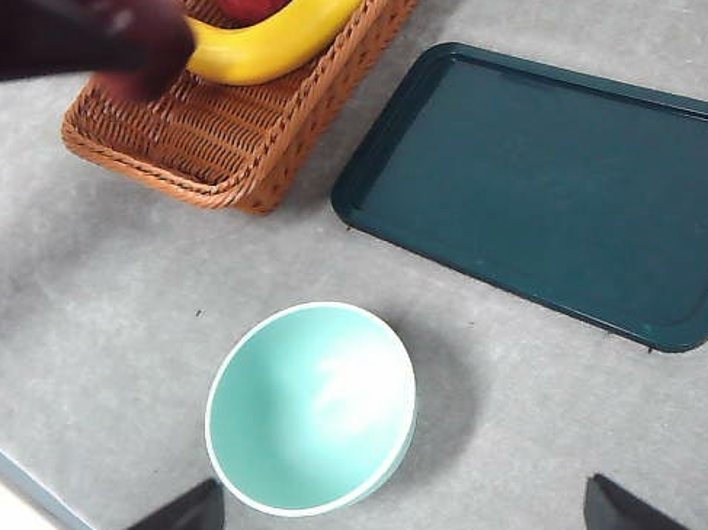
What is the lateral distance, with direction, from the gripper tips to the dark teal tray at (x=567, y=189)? Around 0.104 m right.
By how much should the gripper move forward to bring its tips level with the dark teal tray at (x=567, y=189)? The dark teal tray at (x=567, y=189) is 0.320 m ahead.
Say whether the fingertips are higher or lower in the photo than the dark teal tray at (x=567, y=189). In the photo, the fingertips appear lower than the dark teal tray at (x=567, y=189).
